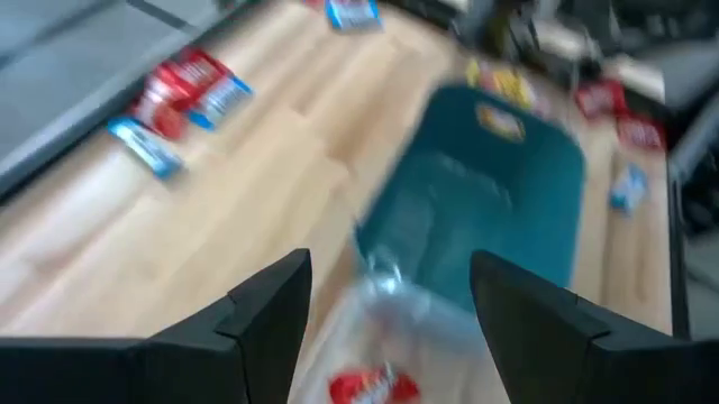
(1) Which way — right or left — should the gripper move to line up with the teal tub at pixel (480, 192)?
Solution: right
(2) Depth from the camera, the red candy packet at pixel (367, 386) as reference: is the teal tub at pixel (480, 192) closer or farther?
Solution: farther
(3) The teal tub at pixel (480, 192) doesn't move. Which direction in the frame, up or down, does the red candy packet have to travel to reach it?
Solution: up
